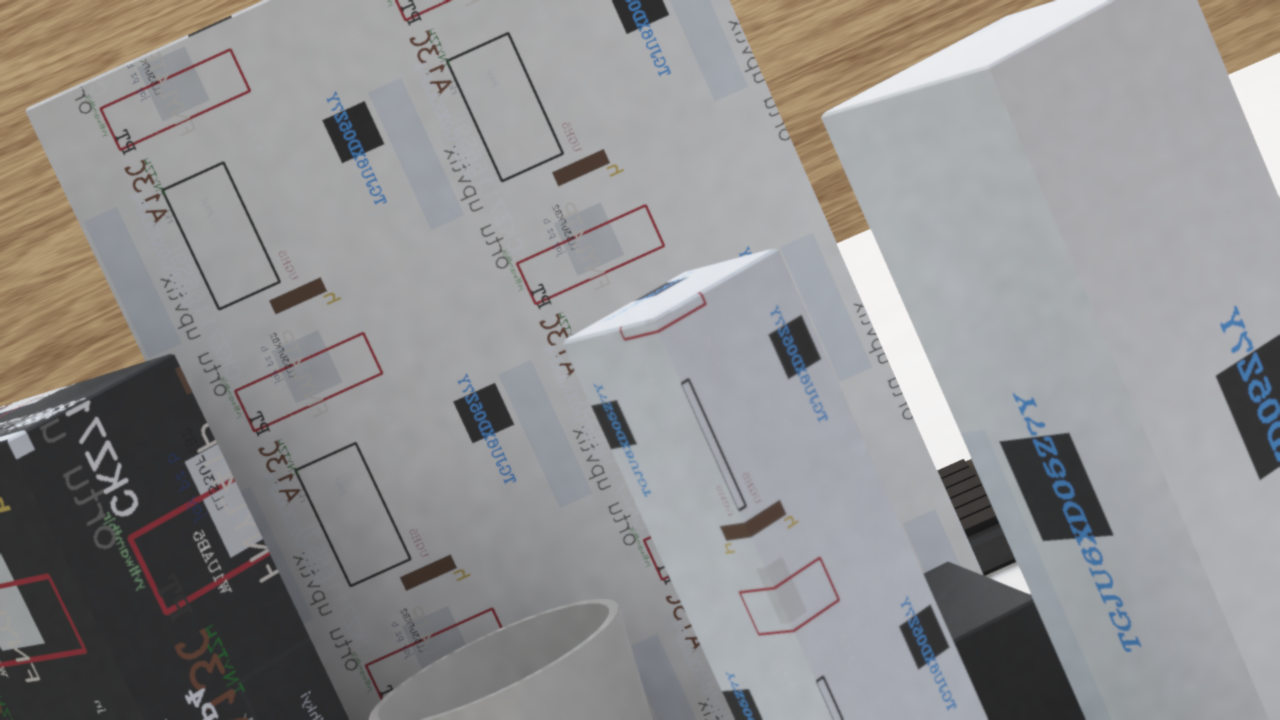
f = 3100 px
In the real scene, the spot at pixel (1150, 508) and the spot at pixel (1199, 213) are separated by 7.6 cm, point to point.
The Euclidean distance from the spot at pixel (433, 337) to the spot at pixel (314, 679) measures 11.5 cm.
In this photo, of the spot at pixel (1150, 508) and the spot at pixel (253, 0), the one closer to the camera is the spot at pixel (1150, 508).
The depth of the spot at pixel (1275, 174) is 162.7 cm.
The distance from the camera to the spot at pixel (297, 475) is 96.6 cm.
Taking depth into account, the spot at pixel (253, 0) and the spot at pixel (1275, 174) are 224.6 cm apart.
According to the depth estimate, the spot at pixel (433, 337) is 96.2 cm from the camera.
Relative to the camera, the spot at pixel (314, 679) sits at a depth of 92.1 cm.
